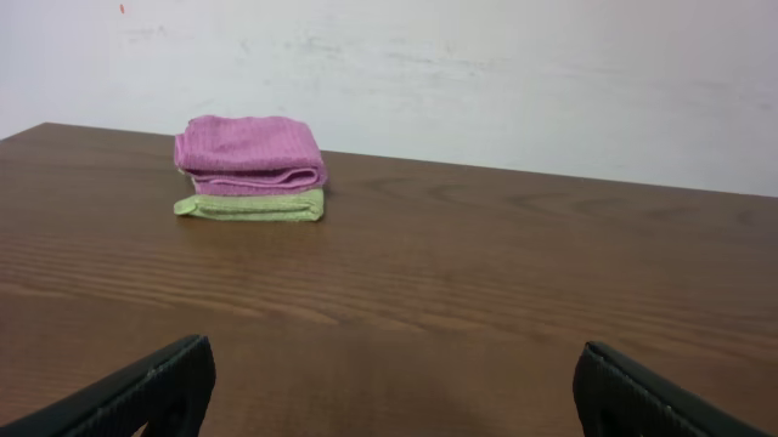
Input: With the gripper opened to 10 inches, will the purple cloth at (247, 157) fit between the fingers?
Output: Yes.
